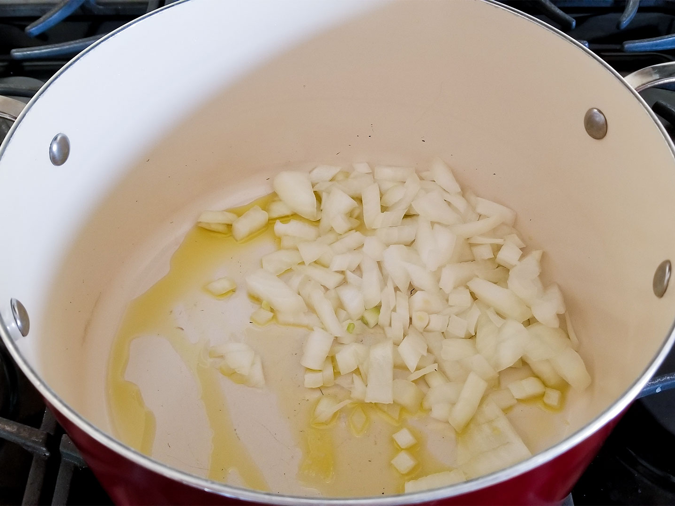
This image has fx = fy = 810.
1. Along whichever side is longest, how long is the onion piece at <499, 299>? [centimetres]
2.2 cm.
